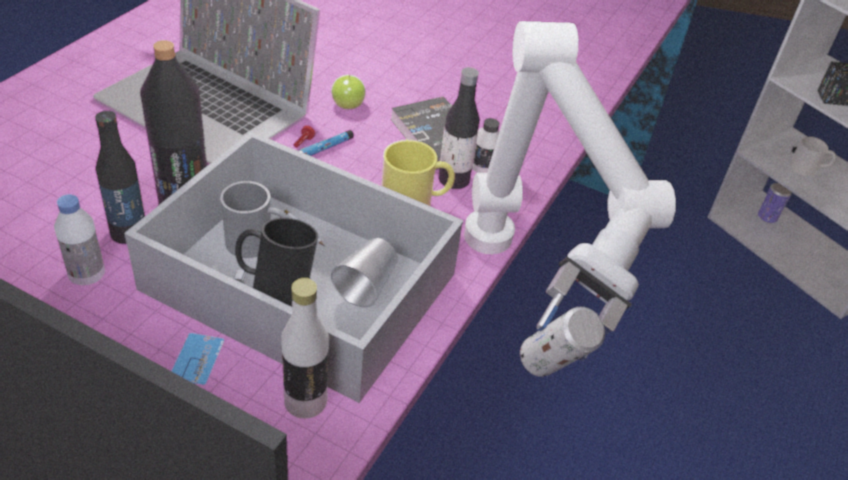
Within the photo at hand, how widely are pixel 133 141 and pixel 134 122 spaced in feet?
0.17

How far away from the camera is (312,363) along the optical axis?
1080 mm

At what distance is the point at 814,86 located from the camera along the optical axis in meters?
2.37

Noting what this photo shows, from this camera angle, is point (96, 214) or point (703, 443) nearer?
point (96, 214)

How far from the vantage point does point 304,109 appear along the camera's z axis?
165.1cm

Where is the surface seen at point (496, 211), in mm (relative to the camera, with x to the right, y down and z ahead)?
(118, -46, 1378)

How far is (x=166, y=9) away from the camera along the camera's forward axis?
1.92 metres

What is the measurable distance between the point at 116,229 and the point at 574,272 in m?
0.74

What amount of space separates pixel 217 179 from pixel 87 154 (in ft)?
1.05

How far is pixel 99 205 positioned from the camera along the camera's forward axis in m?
1.43

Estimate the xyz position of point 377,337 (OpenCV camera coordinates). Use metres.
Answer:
(-0.063, 0.132, 1.140)

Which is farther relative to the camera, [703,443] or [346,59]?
[703,443]

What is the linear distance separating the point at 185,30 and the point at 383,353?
0.92 m

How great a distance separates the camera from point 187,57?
1.76 meters

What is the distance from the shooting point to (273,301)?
1149 mm

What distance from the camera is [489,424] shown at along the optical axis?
6.848 feet

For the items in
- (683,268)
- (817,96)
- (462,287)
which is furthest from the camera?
(683,268)
